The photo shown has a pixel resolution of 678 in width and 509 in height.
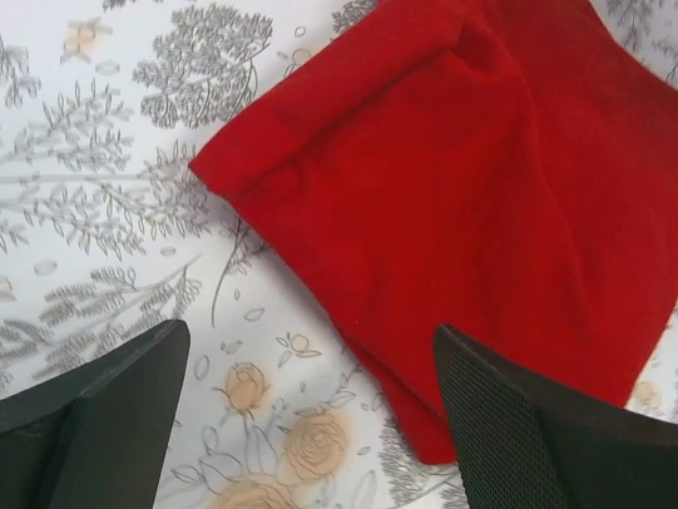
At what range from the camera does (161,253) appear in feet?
0.659

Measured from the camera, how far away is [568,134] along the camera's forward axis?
10.06 inches

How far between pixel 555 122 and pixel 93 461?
0.252 meters

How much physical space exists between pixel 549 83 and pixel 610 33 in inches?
3.21

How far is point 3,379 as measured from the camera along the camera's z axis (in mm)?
175

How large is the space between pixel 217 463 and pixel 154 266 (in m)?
0.084

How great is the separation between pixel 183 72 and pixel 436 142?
117mm

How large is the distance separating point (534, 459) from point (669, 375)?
24.3 cm

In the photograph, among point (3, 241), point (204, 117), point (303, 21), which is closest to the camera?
point (3, 241)

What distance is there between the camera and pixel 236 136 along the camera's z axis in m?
0.181

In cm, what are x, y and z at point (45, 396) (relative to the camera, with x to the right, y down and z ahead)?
(-5.2, 2.5, 8.2)

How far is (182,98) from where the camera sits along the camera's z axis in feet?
0.707

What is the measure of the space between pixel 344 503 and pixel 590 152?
207mm

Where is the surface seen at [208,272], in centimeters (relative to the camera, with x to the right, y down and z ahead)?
(-5.5, 0.8, 20.6)

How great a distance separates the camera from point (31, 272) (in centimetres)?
18.4

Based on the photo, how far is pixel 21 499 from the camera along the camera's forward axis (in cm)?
6.3

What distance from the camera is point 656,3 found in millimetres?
320

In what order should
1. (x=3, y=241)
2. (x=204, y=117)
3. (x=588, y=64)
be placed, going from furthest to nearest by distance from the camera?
(x=588, y=64)
(x=204, y=117)
(x=3, y=241)

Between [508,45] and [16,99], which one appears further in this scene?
[508,45]

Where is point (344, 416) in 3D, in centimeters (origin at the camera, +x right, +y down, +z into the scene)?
(0.2, 7.1, 21.3)

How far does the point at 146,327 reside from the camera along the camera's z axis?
19.4cm

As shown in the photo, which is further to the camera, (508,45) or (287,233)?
(508,45)

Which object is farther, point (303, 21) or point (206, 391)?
point (303, 21)
